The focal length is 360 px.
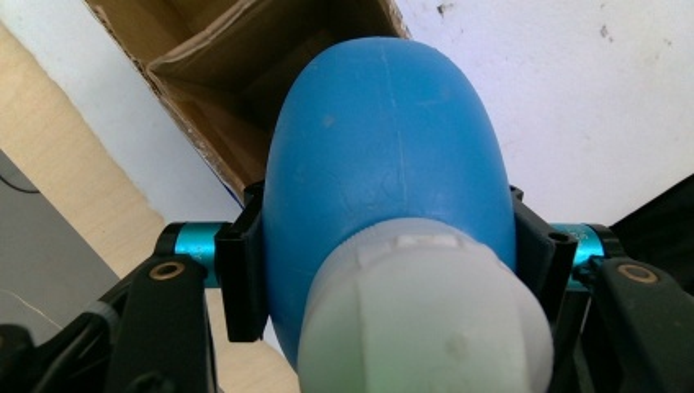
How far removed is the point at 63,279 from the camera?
39.90 inches

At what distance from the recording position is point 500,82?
31.2cm

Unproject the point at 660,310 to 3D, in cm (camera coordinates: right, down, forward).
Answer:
(5.4, 2.0, 6.1)

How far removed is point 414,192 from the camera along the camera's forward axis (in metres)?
0.075

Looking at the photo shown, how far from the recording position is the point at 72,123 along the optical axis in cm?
31.3

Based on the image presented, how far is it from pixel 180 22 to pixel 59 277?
108.3 cm

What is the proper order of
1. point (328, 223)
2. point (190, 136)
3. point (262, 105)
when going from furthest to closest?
point (262, 105) > point (190, 136) > point (328, 223)

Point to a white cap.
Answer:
(426, 320)

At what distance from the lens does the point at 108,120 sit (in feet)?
1.006

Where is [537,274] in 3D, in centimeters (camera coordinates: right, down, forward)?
(4.3, 1.8, 8.0)

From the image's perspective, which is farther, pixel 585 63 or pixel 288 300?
pixel 585 63

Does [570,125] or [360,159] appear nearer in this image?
[360,159]

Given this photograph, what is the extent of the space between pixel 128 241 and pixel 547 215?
15.81 inches

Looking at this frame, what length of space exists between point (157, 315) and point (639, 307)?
8.3 cm

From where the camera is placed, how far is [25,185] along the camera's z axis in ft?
3.134

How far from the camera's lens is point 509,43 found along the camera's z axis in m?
0.306

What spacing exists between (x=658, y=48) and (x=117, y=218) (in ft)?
1.689

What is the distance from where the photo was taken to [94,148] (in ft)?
1.042
